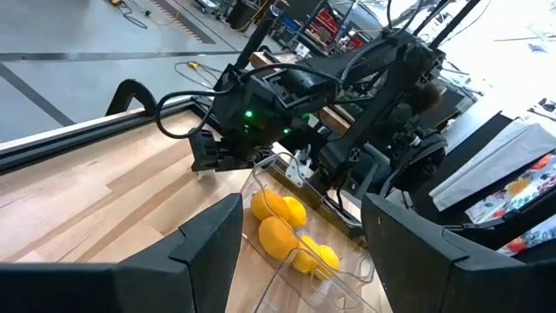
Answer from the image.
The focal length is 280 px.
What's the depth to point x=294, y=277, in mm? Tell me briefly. Relative to the camera, point x=294, y=277 sits at a depth of 478 mm.
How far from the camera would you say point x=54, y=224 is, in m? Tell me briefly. Seen from the camera, point x=54, y=224 lies at a depth of 0.31 m.
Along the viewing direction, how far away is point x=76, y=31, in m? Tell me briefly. Point x=76, y=31 has a depth from the camera of 2.29 m.
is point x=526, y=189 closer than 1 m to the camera No.
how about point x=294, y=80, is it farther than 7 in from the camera Yes.
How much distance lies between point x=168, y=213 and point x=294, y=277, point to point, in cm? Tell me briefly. Point x=168, y=213 and point x=294, y=277 are 23 cm apart.
